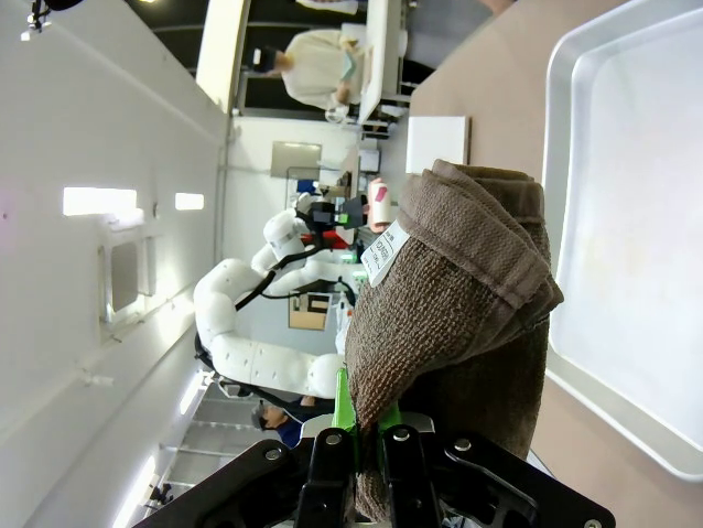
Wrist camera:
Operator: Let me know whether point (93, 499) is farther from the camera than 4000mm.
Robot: No
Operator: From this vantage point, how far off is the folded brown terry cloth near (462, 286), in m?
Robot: 0.112m
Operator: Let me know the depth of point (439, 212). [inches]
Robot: 4.5in
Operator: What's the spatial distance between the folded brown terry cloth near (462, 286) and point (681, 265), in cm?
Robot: 27.2cm
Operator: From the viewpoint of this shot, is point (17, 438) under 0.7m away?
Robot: No
